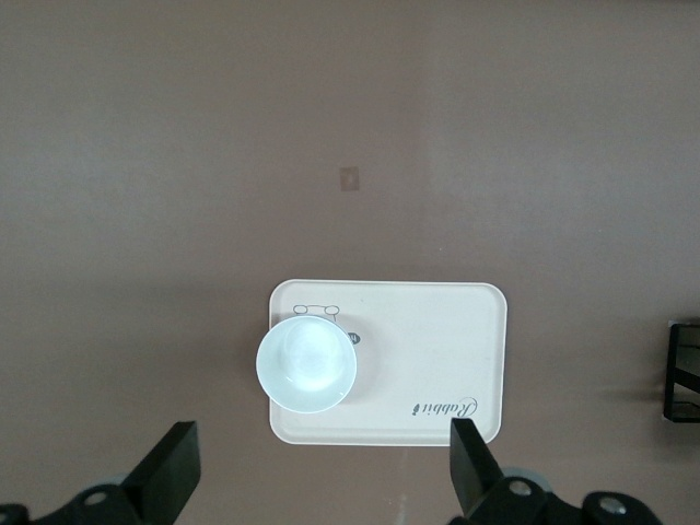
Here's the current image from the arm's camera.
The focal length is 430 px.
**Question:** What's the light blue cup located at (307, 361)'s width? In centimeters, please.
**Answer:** About 11.9 cm, judging by the image.

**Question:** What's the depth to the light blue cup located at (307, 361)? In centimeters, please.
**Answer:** Close to 54.3 cm.

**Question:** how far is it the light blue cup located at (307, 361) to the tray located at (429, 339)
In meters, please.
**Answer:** 0.161 m

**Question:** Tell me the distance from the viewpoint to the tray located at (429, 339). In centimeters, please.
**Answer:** It's about 55.7 cm away.

